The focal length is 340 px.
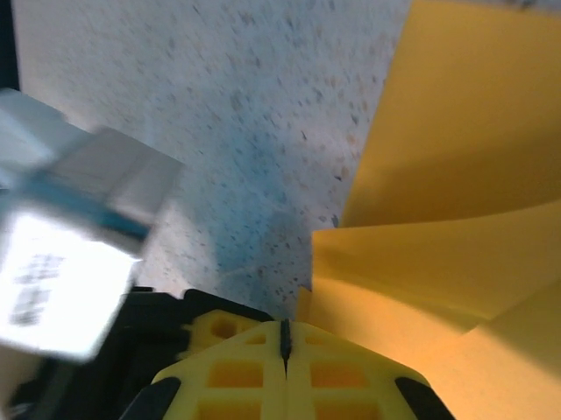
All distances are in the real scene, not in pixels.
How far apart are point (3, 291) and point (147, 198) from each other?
0.03 m

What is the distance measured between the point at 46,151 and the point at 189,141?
0.11 m

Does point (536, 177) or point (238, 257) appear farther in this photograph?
point (238, 257)

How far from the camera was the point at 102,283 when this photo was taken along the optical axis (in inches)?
2.58

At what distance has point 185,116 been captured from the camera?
185 millimetres

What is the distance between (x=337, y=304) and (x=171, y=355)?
2.34 inches

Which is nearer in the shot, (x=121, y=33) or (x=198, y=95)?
(x=198, y=95)

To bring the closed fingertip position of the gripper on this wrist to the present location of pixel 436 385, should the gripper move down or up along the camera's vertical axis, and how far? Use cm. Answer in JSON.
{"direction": "down", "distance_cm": 2.0}

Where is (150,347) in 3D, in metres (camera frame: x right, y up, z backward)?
(-0.044, -0.045, -0.113)

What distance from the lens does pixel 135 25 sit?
0.21m

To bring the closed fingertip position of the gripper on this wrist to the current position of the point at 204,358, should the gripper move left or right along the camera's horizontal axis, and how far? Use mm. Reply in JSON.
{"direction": "left", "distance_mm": 17}

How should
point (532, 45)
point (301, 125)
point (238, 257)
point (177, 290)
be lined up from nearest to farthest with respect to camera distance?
1. point (532, 45)
2. point (301, 125)
3. point (238, 257)
4. point (177, 290)

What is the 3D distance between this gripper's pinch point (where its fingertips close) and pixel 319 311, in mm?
42

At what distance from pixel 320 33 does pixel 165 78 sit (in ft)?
0.36

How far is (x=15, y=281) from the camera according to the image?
63 mm

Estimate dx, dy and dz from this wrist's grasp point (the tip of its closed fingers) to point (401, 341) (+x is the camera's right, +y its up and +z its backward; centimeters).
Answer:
(3.8, -0.7, -1.9)

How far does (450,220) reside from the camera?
96 mm

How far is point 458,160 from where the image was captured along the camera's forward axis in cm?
9.2

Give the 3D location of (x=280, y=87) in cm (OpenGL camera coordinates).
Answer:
(-0.1, 5.0, -13.4)

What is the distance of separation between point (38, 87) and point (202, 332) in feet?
1.39

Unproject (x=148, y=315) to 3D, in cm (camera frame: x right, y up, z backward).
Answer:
(-4.7, -3.6, -12.0)

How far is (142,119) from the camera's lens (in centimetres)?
22.1

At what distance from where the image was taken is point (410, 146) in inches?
3.98

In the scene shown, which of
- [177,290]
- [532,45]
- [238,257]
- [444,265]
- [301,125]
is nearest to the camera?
[532,45]

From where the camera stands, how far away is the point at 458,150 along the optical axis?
9.2 cm

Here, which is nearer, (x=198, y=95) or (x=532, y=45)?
(x=532, y=45)

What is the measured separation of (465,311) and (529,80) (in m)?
0.06
